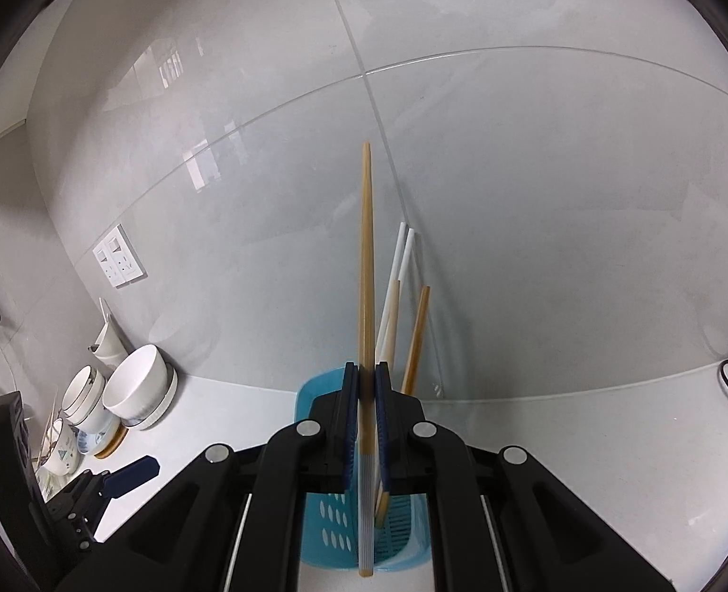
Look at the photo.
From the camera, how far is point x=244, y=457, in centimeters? 6.8
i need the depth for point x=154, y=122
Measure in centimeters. 18.9
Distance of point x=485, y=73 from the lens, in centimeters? 12.3
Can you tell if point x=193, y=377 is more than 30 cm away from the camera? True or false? True.
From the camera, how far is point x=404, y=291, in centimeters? 23.6
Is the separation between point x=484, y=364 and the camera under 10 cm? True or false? False.
